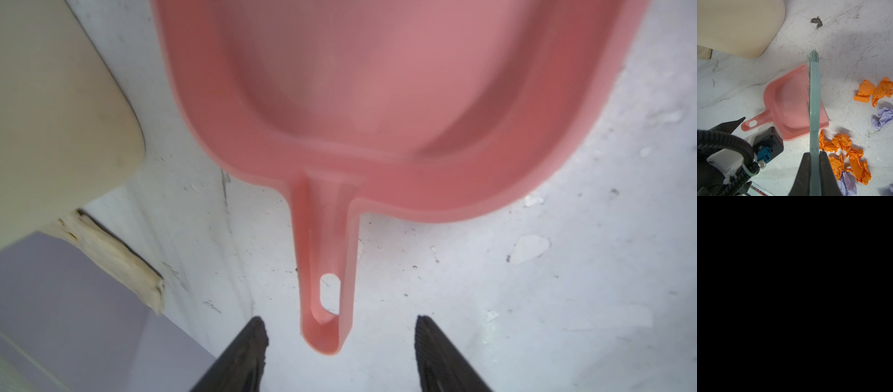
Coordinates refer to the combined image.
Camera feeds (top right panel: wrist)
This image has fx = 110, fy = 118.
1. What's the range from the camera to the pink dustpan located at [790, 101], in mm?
about 290mm
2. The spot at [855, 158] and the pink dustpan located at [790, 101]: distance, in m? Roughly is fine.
about 0.19m
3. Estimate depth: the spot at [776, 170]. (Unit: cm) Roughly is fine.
about 31cm
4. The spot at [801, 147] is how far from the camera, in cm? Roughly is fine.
about 28cm
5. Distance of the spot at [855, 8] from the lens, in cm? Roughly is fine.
about 21cm
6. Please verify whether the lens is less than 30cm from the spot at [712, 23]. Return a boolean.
true
